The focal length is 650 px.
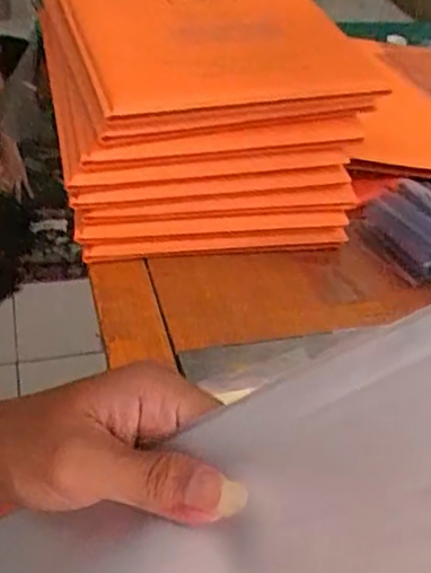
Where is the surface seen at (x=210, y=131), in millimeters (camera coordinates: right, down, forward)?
(-4, -124, 530)

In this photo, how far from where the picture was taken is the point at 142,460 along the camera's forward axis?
0.852ft

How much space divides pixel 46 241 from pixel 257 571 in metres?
1.997

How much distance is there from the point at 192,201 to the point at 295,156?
0.319ft

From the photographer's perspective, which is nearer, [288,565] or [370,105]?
[288,565]

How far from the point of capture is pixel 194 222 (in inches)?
23.04

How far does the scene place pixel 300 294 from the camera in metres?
0.635

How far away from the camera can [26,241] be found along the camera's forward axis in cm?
210.7

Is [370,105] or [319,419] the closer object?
[319,419]

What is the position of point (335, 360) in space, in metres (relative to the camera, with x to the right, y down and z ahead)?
(0.044, 0.027, 0.239)

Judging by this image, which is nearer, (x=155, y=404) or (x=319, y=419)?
(x=319, y=419)

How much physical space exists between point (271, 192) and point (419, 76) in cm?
42.3

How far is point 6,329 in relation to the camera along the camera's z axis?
192.7 cm

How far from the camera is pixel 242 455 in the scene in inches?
9.83

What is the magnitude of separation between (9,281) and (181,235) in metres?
1.463

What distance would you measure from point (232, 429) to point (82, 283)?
1.703 metres

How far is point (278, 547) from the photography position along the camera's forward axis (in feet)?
0.772

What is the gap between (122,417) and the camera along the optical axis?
274 mm

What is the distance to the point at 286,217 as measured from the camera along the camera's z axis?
597 mm

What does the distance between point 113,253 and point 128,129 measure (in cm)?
12.0

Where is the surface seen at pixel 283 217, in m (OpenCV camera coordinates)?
(0.062, -0.063, 0.597)

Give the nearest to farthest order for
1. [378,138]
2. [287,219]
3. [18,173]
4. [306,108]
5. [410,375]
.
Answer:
[410,375]
[306,108]
[287,219]
[378,138]
[18,173]

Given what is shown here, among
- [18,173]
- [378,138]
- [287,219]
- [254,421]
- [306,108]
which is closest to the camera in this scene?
[254,421]
